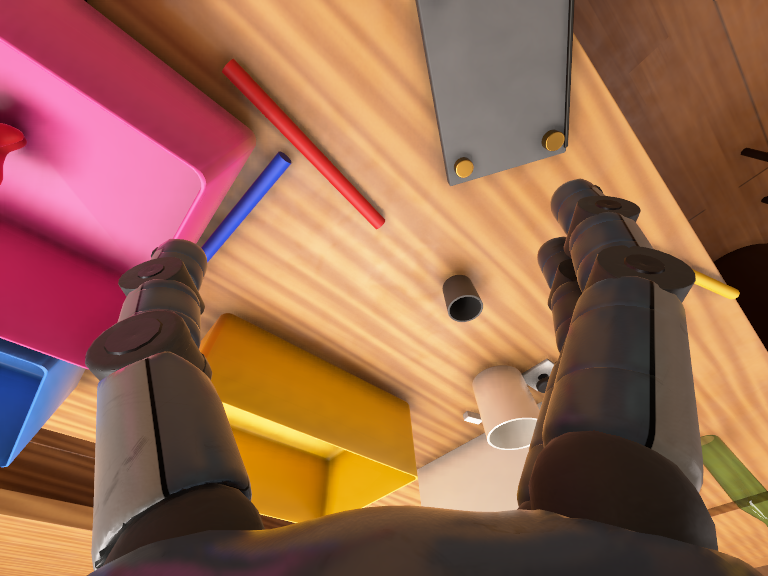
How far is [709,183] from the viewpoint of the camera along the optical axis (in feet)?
4.41

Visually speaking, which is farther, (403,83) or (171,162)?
(171,162)

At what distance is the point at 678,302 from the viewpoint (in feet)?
0.20

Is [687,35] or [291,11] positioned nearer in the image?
[291,11]

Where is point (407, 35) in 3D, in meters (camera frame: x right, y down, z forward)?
(0.020, -0.218, 0.280)

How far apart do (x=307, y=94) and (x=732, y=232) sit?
2.05 metres

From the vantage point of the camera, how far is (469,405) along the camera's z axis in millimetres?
612

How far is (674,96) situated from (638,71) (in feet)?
0.59

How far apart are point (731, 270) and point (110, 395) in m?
2.21

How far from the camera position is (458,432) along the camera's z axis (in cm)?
66.7

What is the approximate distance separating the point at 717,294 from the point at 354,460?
653mm

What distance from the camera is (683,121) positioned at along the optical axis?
1198 mm

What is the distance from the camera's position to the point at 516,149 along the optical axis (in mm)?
326

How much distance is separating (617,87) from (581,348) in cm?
149.5

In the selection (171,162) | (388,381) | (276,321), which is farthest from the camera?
(388,381)

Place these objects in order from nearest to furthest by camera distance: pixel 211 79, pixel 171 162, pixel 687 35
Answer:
pixel 211 79 → pixel 171 162 → pixel 687 35

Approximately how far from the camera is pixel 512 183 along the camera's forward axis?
0.36 meters

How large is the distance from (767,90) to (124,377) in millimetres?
1914

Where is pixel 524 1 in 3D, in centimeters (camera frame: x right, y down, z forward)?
(11.2, -22.8, 25.9)

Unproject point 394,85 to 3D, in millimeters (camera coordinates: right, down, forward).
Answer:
(10, -188, 302)

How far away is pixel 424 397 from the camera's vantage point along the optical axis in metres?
0.59

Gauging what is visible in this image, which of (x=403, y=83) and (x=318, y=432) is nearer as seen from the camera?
(x=403, y=83)

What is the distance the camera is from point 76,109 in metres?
0.30
